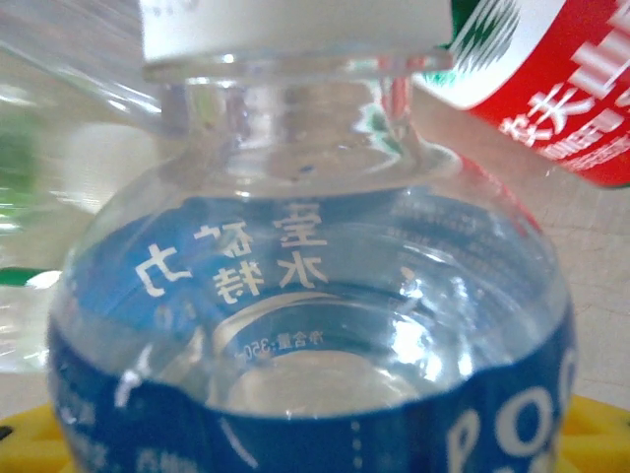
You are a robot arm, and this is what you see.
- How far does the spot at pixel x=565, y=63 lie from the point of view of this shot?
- 92 millimeters.
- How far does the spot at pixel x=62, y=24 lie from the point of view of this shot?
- 157 millimeters.
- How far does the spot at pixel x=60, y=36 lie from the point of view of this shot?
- 158 millimeters.
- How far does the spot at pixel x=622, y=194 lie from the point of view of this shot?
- 150 millimeters.
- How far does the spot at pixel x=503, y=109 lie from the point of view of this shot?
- 108 millimeters.
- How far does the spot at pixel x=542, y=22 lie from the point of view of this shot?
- 89 millimeters.
